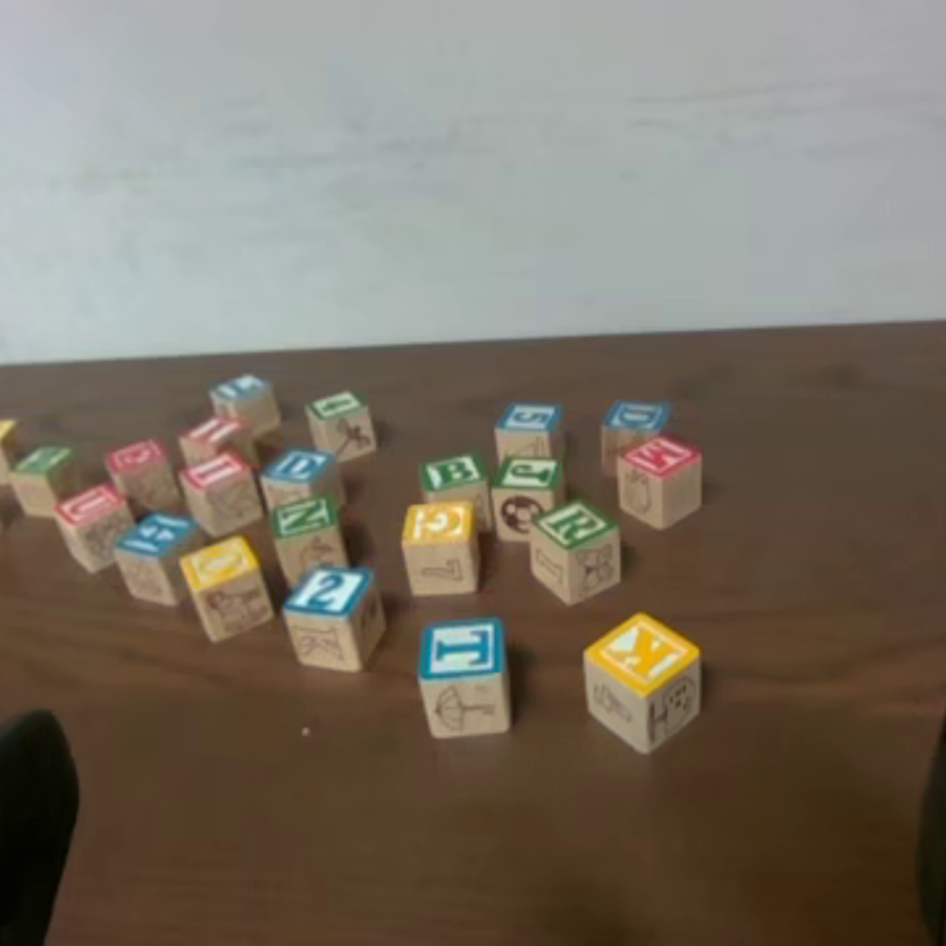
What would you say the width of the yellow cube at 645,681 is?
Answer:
4.5 centimetres.
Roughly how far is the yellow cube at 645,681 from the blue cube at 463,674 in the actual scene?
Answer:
6.2 centimetres.
